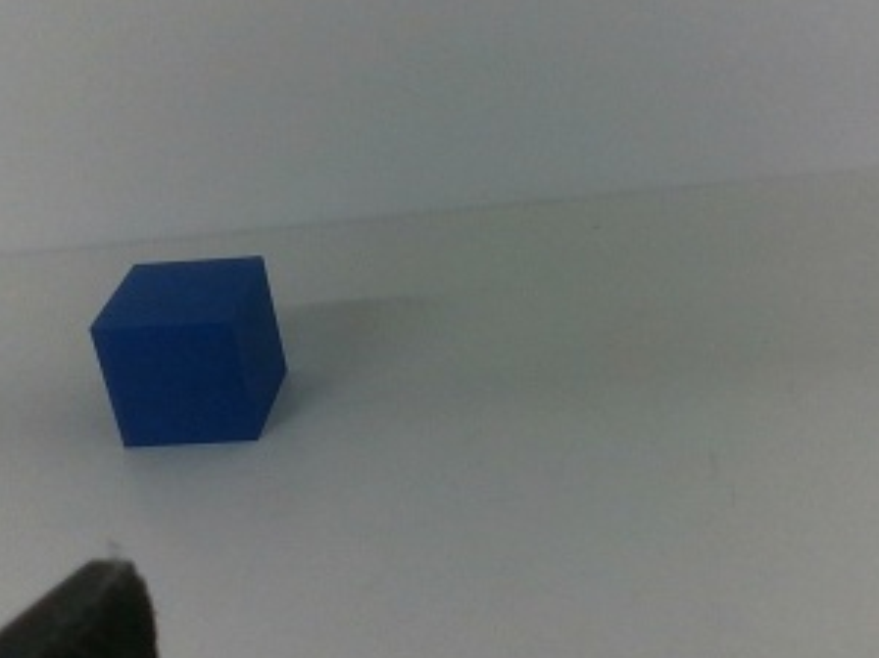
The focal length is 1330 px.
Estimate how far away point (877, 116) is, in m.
0.65
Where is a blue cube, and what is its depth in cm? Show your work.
Position in the image: (186, 336)
Endpoints: (182, 261), (196, 443)
Apparent size = √((196 - 182)² + (443 - 261)²) = 183 px
True size ≈ 7.0 cm
Distance from the camera = focal length · true size / apparent size = 1330 · 7.0 / 183 = 50.9 cm
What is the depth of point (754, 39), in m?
0.63
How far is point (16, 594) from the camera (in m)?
0.42
